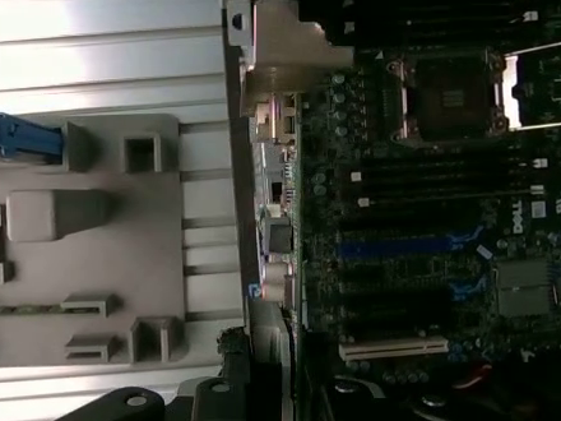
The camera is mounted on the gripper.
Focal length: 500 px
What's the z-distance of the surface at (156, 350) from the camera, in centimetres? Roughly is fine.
about 39 centimetres
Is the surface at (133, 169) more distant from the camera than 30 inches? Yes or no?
no
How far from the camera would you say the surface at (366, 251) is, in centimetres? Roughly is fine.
about 41 centimetres
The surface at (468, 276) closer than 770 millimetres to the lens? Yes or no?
yes
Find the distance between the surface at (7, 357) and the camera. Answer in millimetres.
about 404 millimetres
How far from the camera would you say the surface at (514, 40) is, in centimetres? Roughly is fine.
about 41 centimetres
